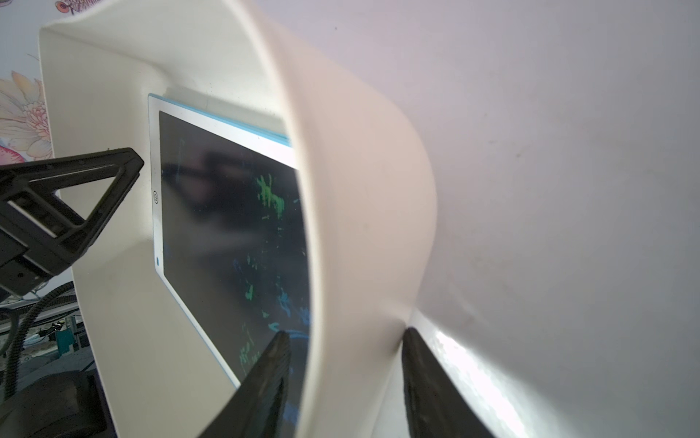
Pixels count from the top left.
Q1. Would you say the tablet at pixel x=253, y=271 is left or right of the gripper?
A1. Left

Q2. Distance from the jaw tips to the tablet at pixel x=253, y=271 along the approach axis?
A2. 63mm

